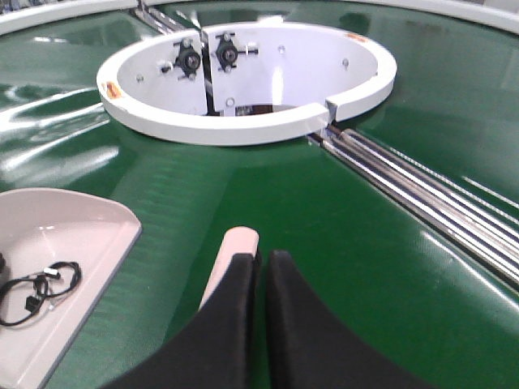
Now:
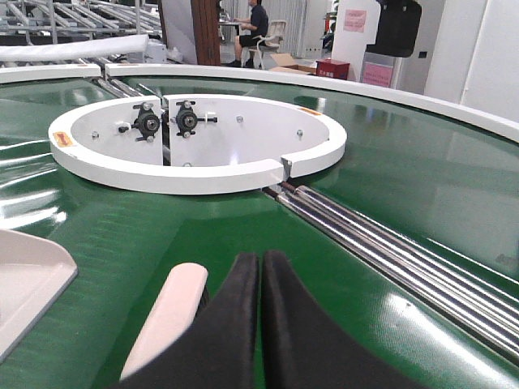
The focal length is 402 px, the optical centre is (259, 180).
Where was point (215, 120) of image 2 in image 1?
[256, 52]
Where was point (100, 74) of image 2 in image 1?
[136, 4]
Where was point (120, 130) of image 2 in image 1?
[163, 70]
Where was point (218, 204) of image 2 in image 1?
[264, 154]
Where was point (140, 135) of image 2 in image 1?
[182, 73]
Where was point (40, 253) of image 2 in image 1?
[108, 213]
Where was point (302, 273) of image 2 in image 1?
[348, 226]
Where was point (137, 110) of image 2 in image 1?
[177, 48]
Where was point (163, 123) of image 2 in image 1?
[203, 58]
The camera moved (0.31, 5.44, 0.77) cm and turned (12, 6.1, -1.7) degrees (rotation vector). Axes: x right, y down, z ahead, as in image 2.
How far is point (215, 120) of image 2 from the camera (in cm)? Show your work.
Match in image 1: (256, 52)
Lens distortion: small
With the camera's turn undone = (256, 52) rotated by (-12, -6.1, 1.7) degrees = (216, 139)
Parallax in y = 139 − 120 = 19 px
Pixels from centre = 139 − 180 = -41 px
Depth = (focal length × move down − pixels from centre × move ahead) / parallax = (402 × 5.44 − (-41) × 0.77) / 19 = (2186.88 − (-31.57)) / 19 = 2218.45 / 19 = 116.8 cm
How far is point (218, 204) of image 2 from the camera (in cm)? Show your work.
Match in image 1: (264, 154)
Lens distortion: small
With the camera's turn undone = (264, 154) rotated by (-12, -6.1, 1.7) degrees = (220, 238)
Parallax in y = 238 − 204 = 34 px
Pixels from centre = 238 − 180 = 58 px
Depth = (focal length × move down − pixels from centre × move ahead) / parallax = (402 × 5.44 − 58 × 0.77) / 34 = (2186.88 − 44.66) / 34 = 2142.22 / 34 = 63.0 cm
